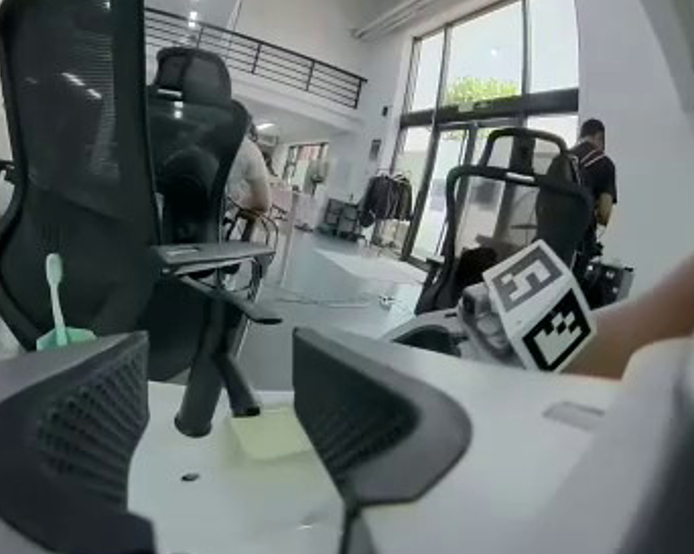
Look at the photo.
Operator: What depth does the camera see the faucet located at column 205, row 374 at? (Unit: m) A rough figure will do. Tell me briefly.
Robot: 0.3 meters, roughly.
Operator: What depth does the camera see the spot at column 171, row 13 at? (Unit: m) A rough figure will do. Tell me briefly.
Robot: 3.8 meters, roughly.
Operator: What depth does the camera see the spot at column 471, row 236 at? (Unit: m) A rough figure will do. Tell me briefly.
Robot: 4.8 meters, roughly.
